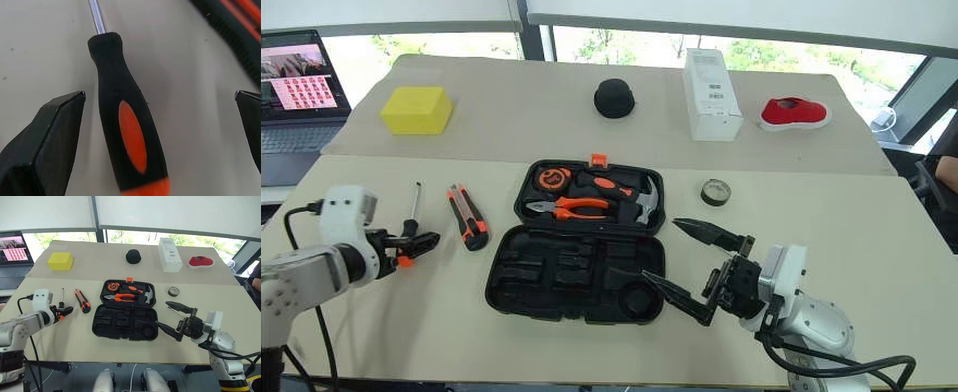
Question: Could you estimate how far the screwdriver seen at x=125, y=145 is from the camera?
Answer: 0.100 meters

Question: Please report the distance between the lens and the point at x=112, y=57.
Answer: 0.112 meters

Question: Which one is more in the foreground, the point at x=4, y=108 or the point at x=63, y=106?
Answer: The point at x=63, y=106

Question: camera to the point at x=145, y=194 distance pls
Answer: 0.095 meters

